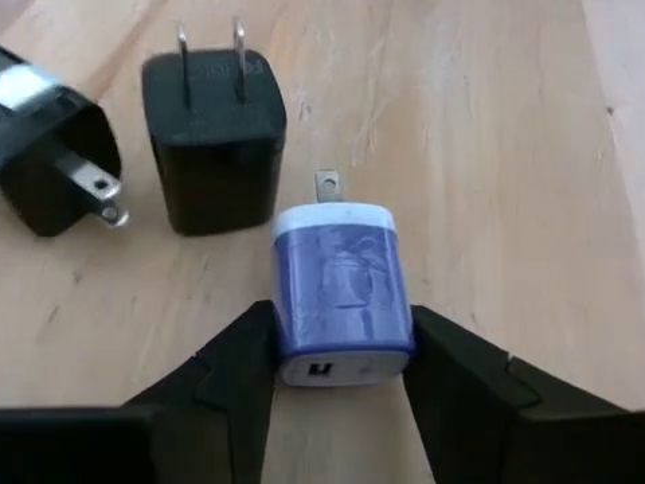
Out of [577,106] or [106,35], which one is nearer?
[106,35]

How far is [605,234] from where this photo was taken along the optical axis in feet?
0.488

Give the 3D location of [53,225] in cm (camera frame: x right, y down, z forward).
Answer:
(-7.2, -0.4, 11.1)

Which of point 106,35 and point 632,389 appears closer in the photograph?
point 632,389

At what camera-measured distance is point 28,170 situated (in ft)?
0.308

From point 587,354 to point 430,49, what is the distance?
0.434ft

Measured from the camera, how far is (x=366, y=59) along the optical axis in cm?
17.8

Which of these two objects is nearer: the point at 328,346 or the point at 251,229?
the point at 328,346

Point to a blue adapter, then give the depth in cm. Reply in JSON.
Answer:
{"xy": [341, 291], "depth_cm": 9.0}

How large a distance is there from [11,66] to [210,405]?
99mm

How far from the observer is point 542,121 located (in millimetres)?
174

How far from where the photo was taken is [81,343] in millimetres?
102

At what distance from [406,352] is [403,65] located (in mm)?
131

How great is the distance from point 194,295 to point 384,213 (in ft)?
0.177

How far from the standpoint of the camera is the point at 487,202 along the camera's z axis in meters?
0.148

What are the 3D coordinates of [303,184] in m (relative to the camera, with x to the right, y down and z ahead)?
(-0.006, -0.018, 0.140)

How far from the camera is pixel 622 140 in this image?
0.176 m

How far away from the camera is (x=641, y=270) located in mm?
143
